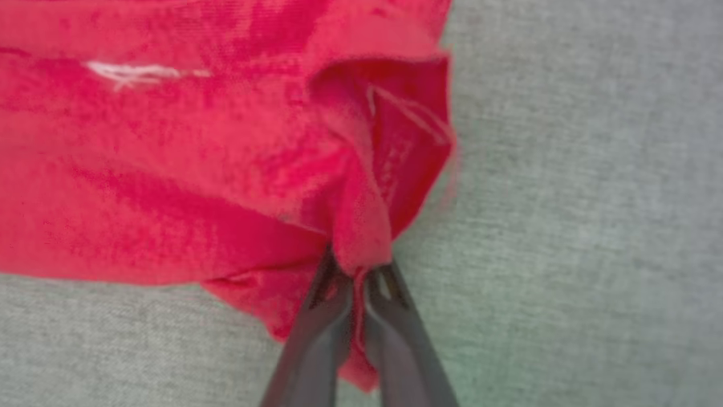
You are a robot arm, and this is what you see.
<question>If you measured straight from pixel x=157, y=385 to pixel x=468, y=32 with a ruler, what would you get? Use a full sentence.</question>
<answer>A straight line from pixel x=157, y=385 to pixel x=468, y=32 would be 12.1 cm long.</answer>
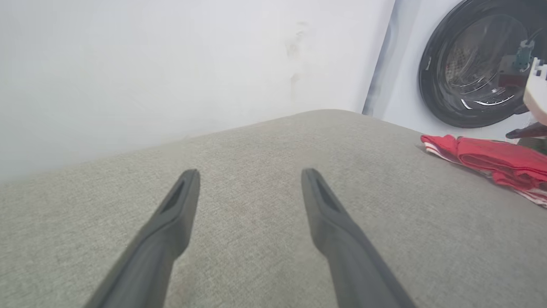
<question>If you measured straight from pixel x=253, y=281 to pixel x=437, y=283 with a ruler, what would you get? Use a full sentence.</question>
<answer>A straight line from pixel x=253, y=281 to pixel x=437, y=283 would be 12.4 cm long.</answer>
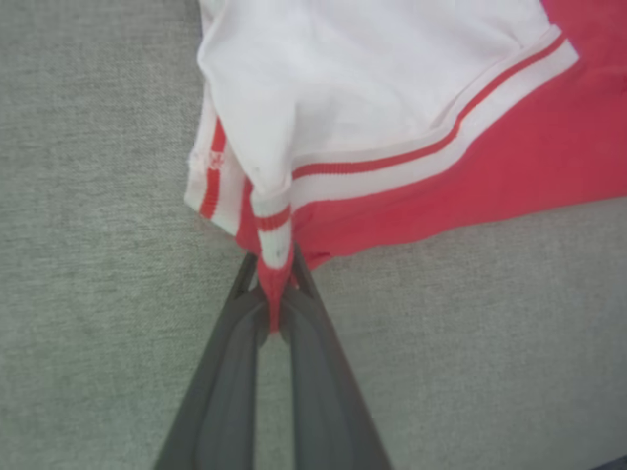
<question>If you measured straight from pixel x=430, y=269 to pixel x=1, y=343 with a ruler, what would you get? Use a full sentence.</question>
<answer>A straight line from pixel x=430, y=269 to pixel x=1, y=343 would be 16.0 cm long.</answer>
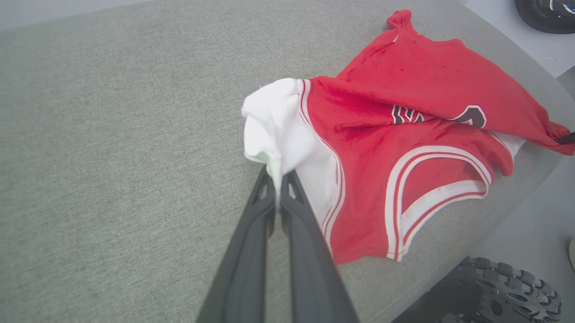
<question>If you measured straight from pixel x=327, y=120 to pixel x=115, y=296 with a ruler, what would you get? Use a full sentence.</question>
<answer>A straight line from pixel x=327, y=120 to pixel x=115, y=296 would be 22.3 cm long.</answer>
